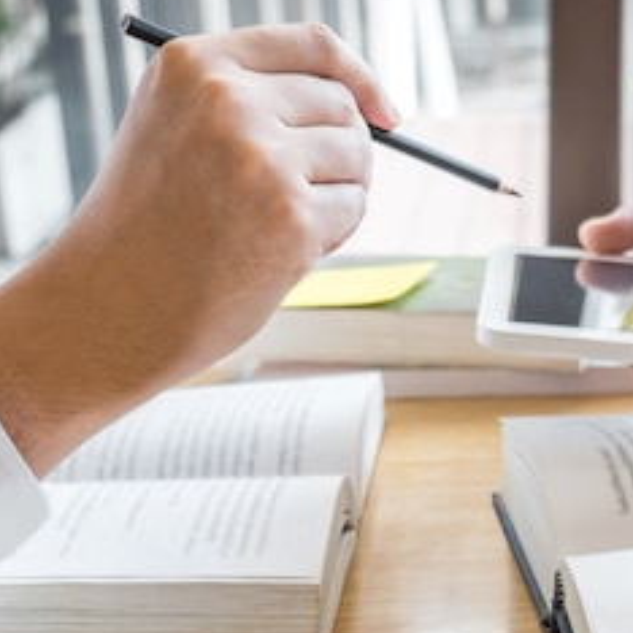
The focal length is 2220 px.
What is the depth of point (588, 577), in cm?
74.7
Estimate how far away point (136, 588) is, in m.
0.753
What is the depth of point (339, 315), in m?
1.010
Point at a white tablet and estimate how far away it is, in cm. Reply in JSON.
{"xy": [620, 309], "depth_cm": 87.8}
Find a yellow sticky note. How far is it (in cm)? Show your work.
Location: (358, 285)
Endpoints: (282, 301), (434, 269)
Apparent size = √((434 − 282)² + (301 − 269)²) = 155 px
Real size ≈ 7.3 cm
Distance from the camera = focal length × real size ÷ apparent size = 2220 × 7.3 ÷ 155 = 104.6 cm
